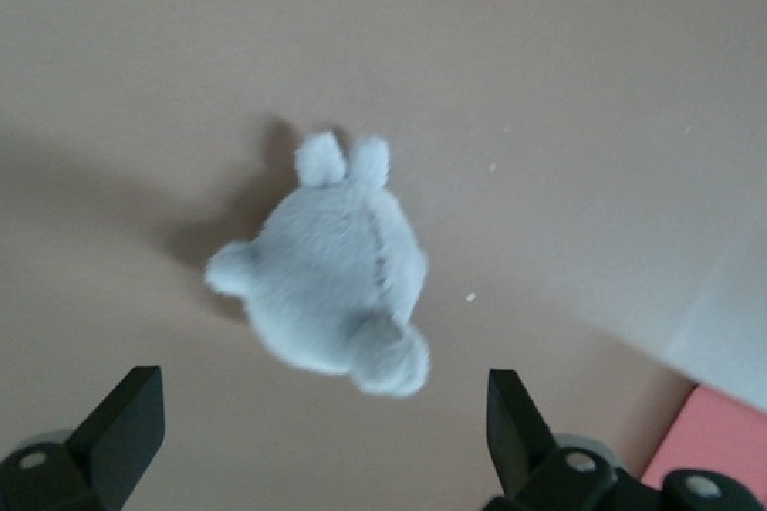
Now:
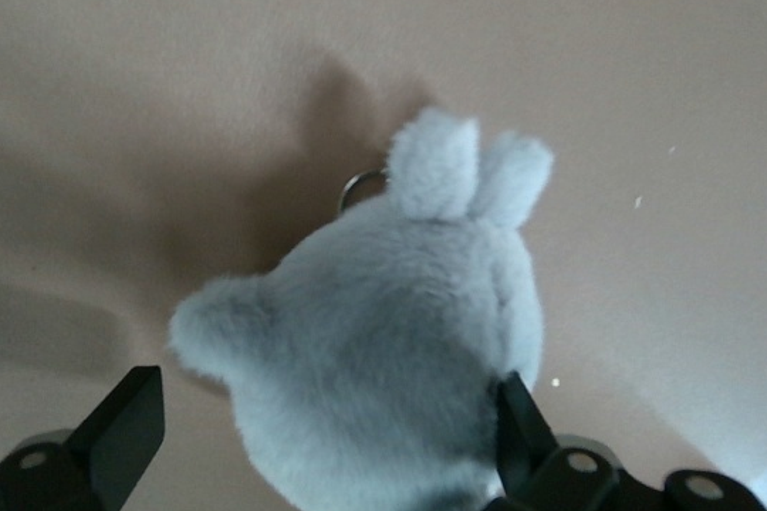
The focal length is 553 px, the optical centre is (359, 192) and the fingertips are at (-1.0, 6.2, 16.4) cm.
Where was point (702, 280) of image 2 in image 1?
[562, 209]
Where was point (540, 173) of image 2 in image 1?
[382, 152]
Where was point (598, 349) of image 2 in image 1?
[499, 269]
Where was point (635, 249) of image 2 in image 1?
[502, 197]
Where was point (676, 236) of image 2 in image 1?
[530, 183]
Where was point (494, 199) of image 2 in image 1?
[360, 171]
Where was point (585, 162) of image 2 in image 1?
[448, 148]
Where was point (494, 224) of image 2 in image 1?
[365, 184]
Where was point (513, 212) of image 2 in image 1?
[374, 176]
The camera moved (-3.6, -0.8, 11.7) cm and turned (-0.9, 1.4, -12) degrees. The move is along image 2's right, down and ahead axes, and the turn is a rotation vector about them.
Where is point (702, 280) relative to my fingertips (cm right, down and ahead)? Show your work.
Match in image 1: (562, 209)
Lens distortion: small
Without the rotation = (562, 209) rotated by (0.9, -1.4, 12) degrees = (540, 240)
Disparity in x = 540 − 702 = -162 px
Pixels from centre = 540 − 359 = 181 px
Depth = (focal length × move right − pixels from centre × move ahead) / disparity = (553 × (-3.6) − 181 × 11.7) / (-162) = (-1990.8 − 2117.7) / (-162) = -4108.5 / (-162) = 25.4 cm
Right of the camera ≈ 15.9 cm
Down from the camera ≈ 4.1 cm
From the fingertips = (right, down, depth) − fingertips = (15.9, 4.1, 25.4) − (-1.0, 6.2, 16.4) = (16.9, -2.1, 9.0) cm
Would closing now pinch that exact spot? no
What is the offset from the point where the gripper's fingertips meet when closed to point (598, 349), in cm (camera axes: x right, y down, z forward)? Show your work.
Match in image 1: (499, 269)
Lens distortion: small
Without the rotation = (499, 269) rotated by (0.9, -1.4, 12) degrees = (467, 286)
Disparity in x = 467 − 598 = -131 px
Pixels from centre = 467 − 359 = 108 px
Depth = (focal length × move right − pixels from centre × move ahead) / disparity = (553 × (-3.6) − 108 × 11.7) / (-131) = (-1990.8 − 1263.6) / (-131) = -3254.4 / (-131) = 24.8 cm
Right of the camera ≈ 10.8 cm
Down from the camera ≈ 7.2 cm
From the fingertips = (right, down, depth) − fingertips = (10.8, 7.2, 24.8) − (-1.0, 6.2, 16.4) = (11.8, 1.0, 8.4) cm
Would closing now pinch that exact spot? no
